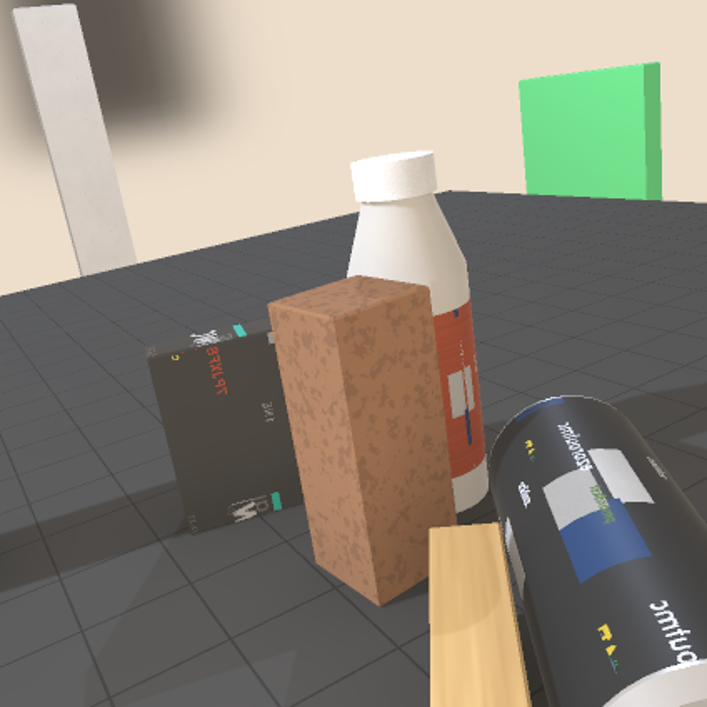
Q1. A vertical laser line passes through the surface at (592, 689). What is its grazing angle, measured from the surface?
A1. About 39 degrees

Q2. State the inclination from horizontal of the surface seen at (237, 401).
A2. About 90 degrees

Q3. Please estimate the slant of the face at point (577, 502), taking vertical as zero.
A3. About 68 degrees

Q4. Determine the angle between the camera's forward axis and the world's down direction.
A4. About 71 degrees

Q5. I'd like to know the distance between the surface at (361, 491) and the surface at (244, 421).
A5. About 8.3 centimeters

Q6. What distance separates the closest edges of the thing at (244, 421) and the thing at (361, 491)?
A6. About 3.6 centimeters

